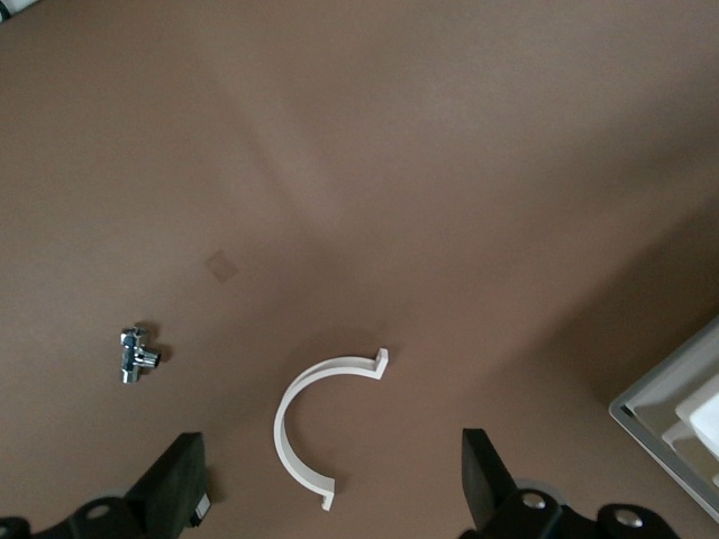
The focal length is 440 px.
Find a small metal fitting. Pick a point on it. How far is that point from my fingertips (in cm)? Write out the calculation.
Where the fingertips would meet: pixel (335, 439), depth ≈ 16.4 cm
Small metal fitting: pixel (137, 354), depth ≈ 45.2 cm
Forward = object depth − fingertip depth = 45.2 − 16.4 = 28.8 cm
Right of the fingertips ≈ -22.5 cm
Down from the fingertips ≈ 2.1 cm
Total distance = √(forward² + right² + down²) = √(28.8² + (-22.5)² + 2.1²) = 36.6 cm
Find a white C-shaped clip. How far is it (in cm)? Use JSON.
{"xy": [280, 430], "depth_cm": 47.5}
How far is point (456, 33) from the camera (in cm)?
40.8
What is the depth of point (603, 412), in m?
0.499
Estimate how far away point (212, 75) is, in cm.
40.9
